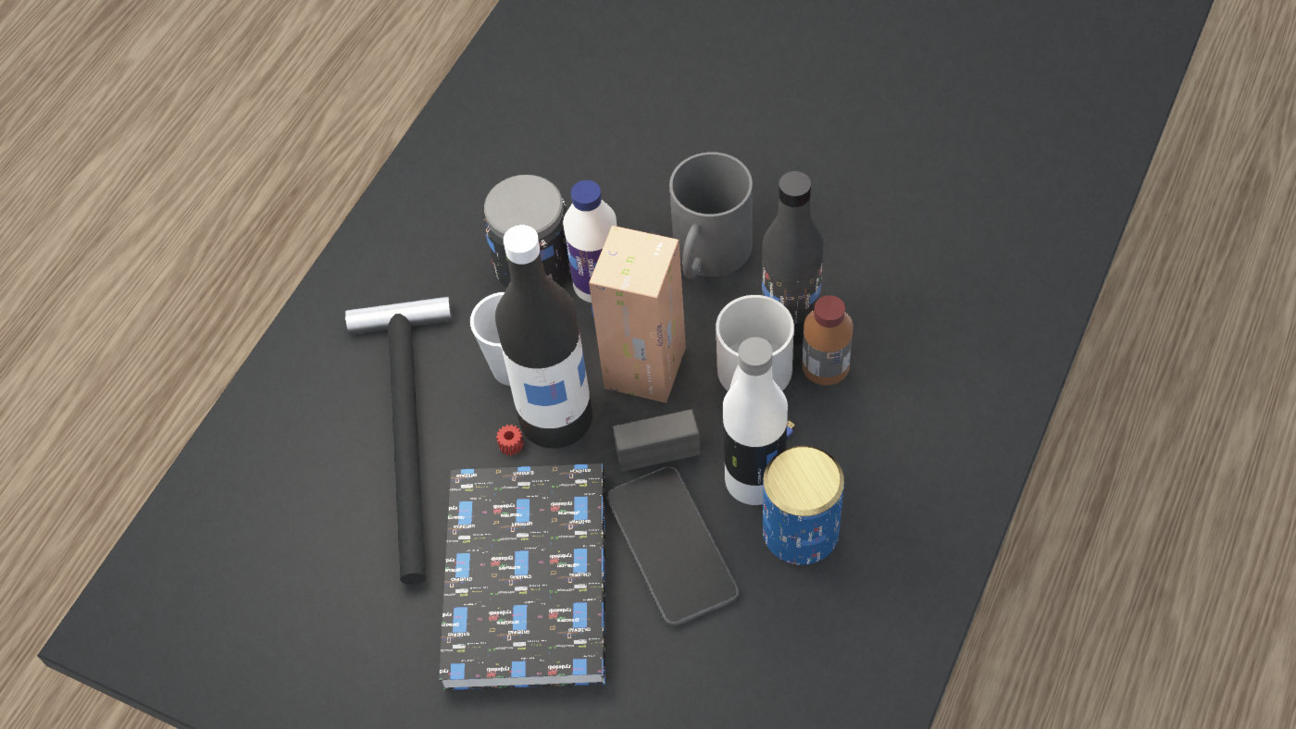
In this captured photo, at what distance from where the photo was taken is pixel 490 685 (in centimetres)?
150.3

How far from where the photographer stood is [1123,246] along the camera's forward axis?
2478 mm

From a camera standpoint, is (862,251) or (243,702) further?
(862,251)

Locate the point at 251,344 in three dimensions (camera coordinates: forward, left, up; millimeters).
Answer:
(2467, 607, 30)

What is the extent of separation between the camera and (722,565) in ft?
5.084

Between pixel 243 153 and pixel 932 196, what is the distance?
134.1 cm

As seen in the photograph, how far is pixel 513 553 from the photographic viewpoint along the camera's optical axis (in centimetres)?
155.0

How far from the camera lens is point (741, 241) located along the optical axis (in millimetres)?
1715

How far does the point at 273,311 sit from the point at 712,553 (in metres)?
1.171

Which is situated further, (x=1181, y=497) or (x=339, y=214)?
(x=339, y=214)

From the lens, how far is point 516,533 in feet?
5.123

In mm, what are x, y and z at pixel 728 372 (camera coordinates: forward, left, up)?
(1635, -81, -8)

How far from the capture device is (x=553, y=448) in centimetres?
164.0

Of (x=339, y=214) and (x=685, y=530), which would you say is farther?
(x=339, y=214)

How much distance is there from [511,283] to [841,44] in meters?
0.657

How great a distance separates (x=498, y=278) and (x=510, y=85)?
0.290 metres

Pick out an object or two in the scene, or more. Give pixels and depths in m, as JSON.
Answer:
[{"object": "gear", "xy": [510, 439], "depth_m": 1.626}, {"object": "box", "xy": [639, 313], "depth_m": 1.536}]

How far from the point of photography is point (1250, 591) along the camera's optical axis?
2.158 m
